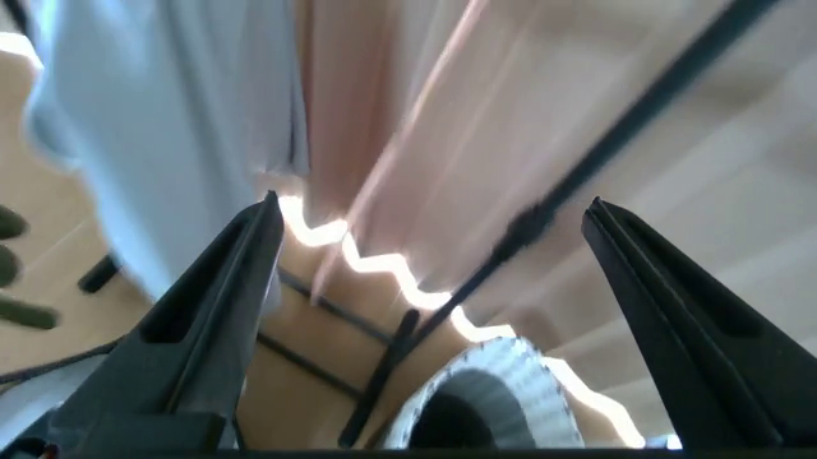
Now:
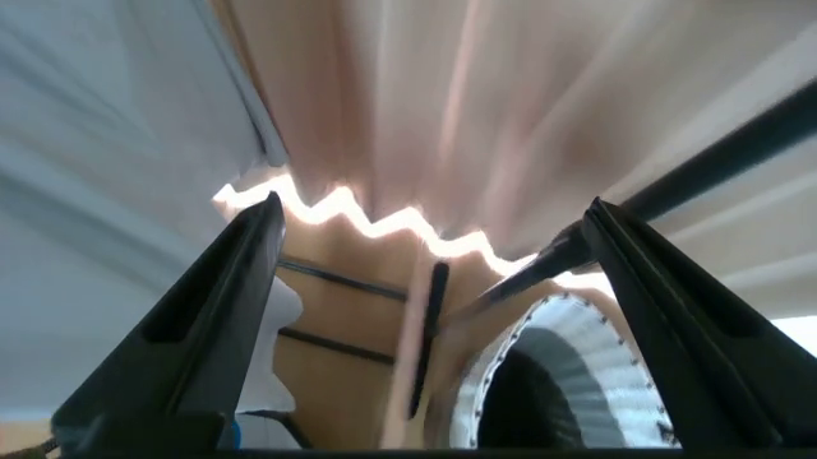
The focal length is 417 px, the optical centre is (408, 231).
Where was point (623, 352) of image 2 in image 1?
[560, 401]
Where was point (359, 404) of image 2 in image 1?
[303, 423]
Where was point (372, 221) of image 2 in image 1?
[361, 256]
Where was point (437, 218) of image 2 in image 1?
[418, 267]
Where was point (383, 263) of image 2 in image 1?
[362, 297]
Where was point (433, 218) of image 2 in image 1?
[415, 268]
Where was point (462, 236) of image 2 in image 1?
[437, 291]
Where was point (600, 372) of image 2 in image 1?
[536, 425]
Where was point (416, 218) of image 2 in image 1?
[401, 265]
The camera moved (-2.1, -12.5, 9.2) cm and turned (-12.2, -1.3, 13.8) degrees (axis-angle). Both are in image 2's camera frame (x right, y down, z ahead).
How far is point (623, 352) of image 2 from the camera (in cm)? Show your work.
In image 1: (560, 401)
Lens distortion: small
Corrected for the turn = (560, 401) rotated by (12.2, 1.3, -13.8) degrees = (587, 267)
Shift in y = 267 - 352 = -85 px
Pixels from centre = 267 - 231 = 36 px
Depth = (focal length · move down - pixels from centre · move ahead) / shift = (417 · (-12.5) - 36 · 9.2) / (-85) = (-5212.5 - 331.2) / (-85) = -5543.7 / (-85) = 65.2 cm
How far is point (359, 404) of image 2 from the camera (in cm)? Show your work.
In image 1: (303, 423)
Lens distortion: small
Corrected for the turn = (303, 423) rotated by (12.2, 1.3, -13.8) degrees = (355, 340)
Shift in y = 340 - 404 = -64 px
Pixels from centre = 340 - 231 = 109 px
Depth = (focal length · move down - pixels from centre · move ahead) / shift = (417 · (-12.5) - 109 · 9.2) / (-64) = (-5212.5 - 1002.8) / (-64) = -6215.3 / (-64) = 97.1 cm
